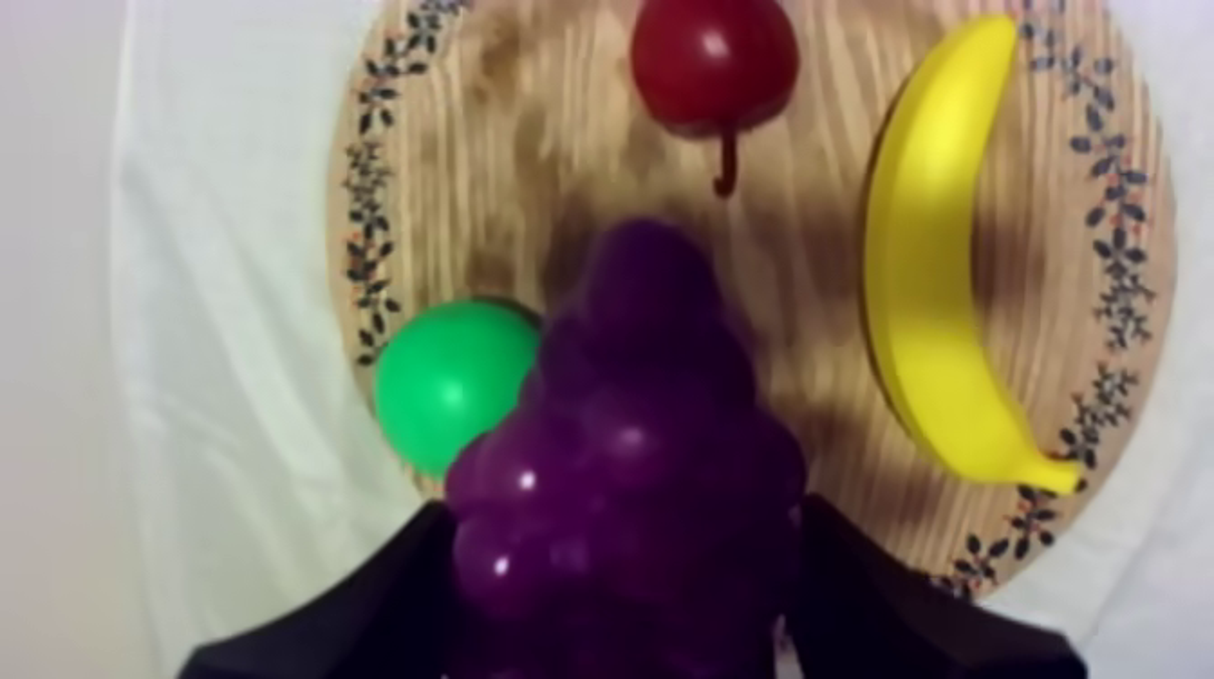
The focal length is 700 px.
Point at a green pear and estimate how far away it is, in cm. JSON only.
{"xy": [443, 383], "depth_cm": 22.7}
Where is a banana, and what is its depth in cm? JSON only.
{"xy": [940, 271], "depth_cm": 18.8}
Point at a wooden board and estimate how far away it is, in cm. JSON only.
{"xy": [524, 161], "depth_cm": 25.6}
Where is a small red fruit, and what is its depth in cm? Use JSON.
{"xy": [712, 65], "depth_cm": 18.3}
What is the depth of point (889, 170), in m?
0.19
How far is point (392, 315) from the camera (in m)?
0.29
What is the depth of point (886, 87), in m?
0.20
